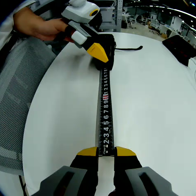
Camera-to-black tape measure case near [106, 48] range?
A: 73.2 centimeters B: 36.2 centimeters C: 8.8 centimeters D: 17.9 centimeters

D: 17.9 centimeters

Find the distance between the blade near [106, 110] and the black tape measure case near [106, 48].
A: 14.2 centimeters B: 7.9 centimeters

A: 14.2 centimeters

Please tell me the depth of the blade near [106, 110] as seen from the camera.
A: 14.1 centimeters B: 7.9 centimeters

A: 14.1 centimeters

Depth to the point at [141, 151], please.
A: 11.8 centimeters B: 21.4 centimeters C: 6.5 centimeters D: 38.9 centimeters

A: 11.8 centimeters

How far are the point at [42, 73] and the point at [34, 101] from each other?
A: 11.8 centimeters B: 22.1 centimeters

A: 11.8 centimeters

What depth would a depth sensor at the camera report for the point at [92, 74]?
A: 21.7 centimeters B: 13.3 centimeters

A: 21.7 centimeters

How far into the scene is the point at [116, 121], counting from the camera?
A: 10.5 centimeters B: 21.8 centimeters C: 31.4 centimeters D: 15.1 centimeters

D: 15.1 centimeters

